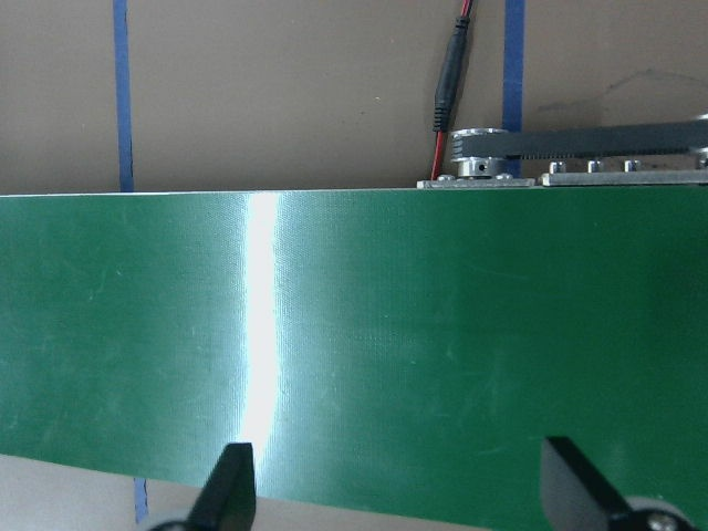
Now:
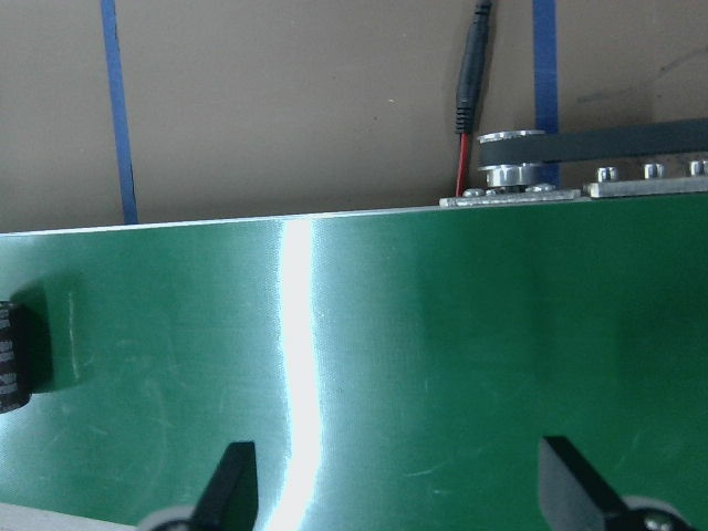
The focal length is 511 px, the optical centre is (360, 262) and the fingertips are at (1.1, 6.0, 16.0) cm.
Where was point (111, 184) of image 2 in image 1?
[110, 158]
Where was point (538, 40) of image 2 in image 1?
[507, 54]
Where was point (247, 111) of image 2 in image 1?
[245, 98]
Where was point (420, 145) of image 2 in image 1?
[401, 139]
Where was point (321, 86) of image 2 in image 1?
[315, 81]
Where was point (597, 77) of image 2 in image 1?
[556, 90]
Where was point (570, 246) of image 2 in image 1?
[524, 225]
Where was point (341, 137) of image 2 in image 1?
[330, 128]
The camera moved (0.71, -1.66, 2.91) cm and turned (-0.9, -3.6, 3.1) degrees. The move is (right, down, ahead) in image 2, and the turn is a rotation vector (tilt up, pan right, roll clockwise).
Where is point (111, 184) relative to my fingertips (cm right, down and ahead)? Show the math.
In image 1: (110, 158)
Lens distortion: small
Corrected for the turn = (110, 158) rotated by (0.9, 3.6, -3.1) degrees = (143, 165)
Parallax in x = 143 − 111 = 32 px
Pixels from centre = 143 − 360 = -217 px
Depth = (focal length × move right − pixels from centre × move ahead) / parallax = (511 × 0.71 − (-217) × 2.91) / 32 = (362.81 − (-631.47)) / 32 = 994.28 / 32 = 31.1 cm
Right of the camera = (x − centre x) × depth / focal length = (111 − 360) × 31.1 / 511 = -15.2 cm
Down from the camera = (y − centre y) × depth / focal length = (184 − 262) × 31.1 / 511 = -4.7 cm
Offset = (right, down, depth) − fingertips = (-15.2, -4.7, 31.1) − (1.1, 6.0, 16.0) = (-16.3, -10.7, 15.1) cm
Would the fingertips close on that exact spot? no
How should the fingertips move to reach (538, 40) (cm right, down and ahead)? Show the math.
In image 1: (507, 54)
Lens distortion: small
Corrected for the turn = (507, 54) rotated by (0.9, 3.6, -3.1) degrees = (531, 32)
Parallax in y = 32 − 40 = -8 px, too small to triangulate
Depth ≈ 23.3 cm
Right of the camera = (x − centre x) × depth / focal length = (538 − 360) × 23.3 / 511 = 8.1 cm
Down from the camera = (y − centre y) × depth / focal length = (40 − 262) × 23.3 / 511 = -10.1 cm
Offset = (right, down, depth) − fingertips = (8.1, -10.1, 23.3) − (1.1, 6.0, 16.0) = (7.0, -16.1, 7.3) cm
Would the fingertips close on that exact spot? no
